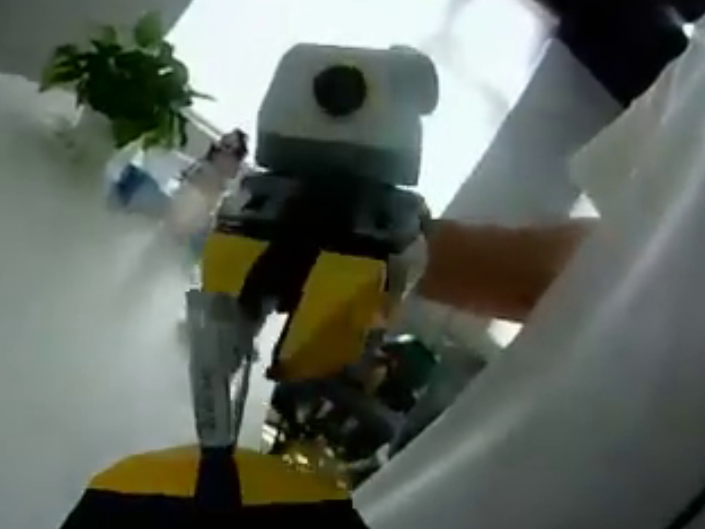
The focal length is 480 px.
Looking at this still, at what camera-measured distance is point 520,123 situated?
8.521 ft

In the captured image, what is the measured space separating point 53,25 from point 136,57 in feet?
5.743

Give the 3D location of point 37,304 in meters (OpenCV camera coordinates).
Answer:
(-0.332, 0.048, 0.430)

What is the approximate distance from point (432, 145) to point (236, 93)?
1.081 m

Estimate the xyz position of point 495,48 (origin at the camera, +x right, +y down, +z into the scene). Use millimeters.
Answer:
(899, -1200, 2501)

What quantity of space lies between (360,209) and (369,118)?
0.040 m

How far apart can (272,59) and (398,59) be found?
91.84 inches

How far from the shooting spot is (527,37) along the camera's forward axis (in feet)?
8.289

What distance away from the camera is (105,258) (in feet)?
2.116

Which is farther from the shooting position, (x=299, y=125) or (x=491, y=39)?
(x=491, y=39)

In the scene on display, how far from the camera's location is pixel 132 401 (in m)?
0.427

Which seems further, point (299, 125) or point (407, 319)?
point (407, 319)

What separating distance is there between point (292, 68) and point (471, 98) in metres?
2.567

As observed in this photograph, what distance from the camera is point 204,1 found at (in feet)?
7.083

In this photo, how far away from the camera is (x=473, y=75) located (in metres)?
2.504

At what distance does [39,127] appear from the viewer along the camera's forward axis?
91.4 centimetres

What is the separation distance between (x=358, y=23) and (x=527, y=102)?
3.560 ft

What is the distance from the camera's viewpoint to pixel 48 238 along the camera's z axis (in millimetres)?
562

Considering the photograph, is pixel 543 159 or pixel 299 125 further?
pixel 543 159

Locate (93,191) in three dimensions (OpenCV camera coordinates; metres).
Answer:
(-0.509, -0.145, 0.842)

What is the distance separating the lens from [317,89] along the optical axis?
198 millimetres

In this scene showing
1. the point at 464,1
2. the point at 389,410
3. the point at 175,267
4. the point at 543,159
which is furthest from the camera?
the point at 543,159

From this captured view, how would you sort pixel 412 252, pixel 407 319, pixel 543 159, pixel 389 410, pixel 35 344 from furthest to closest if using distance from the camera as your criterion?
pixel 543 159 → pixel 407 319 → pixel 389 410 → pixel 35 344 → pixel 412 252
